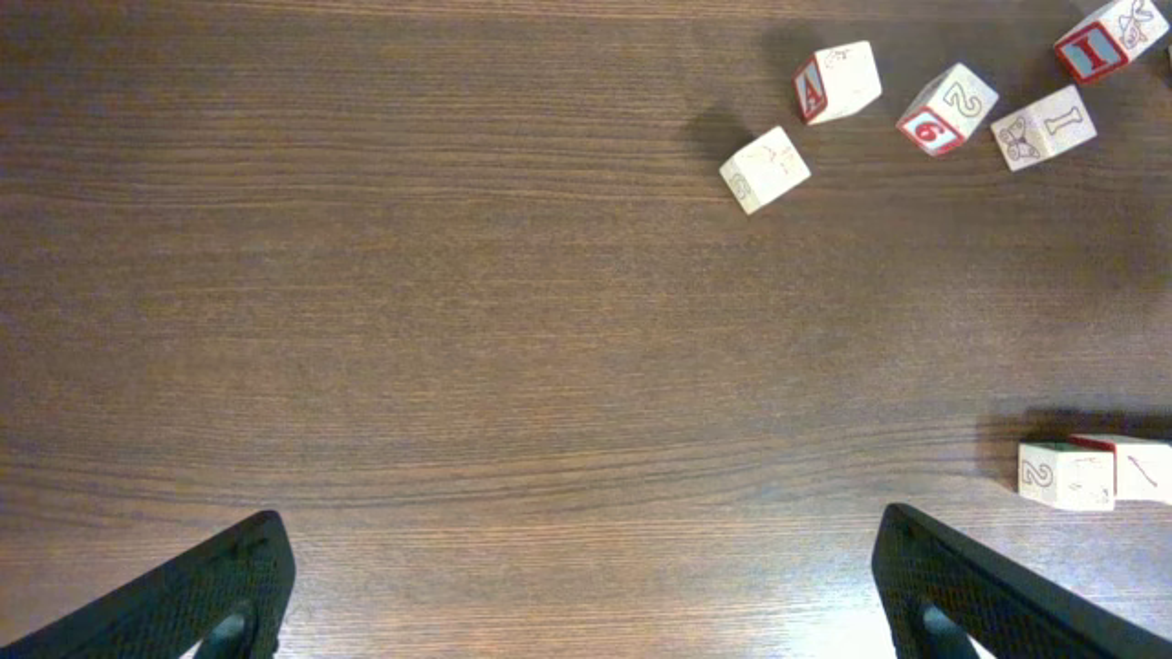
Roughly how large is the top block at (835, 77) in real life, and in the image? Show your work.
Real size ≈ 3.6 cm
Edges: (828, 48), (845, 116)
Size in the image = √((845 - 828)² + (116 - 48)²) = 70 px
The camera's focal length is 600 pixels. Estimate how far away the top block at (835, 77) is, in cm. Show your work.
Depth = focal length × real size / size in the image = 600 × 3.6 / 70 = 30.9 cm
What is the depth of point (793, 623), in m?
0.330
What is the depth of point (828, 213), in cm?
33.9
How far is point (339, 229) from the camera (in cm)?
32.2
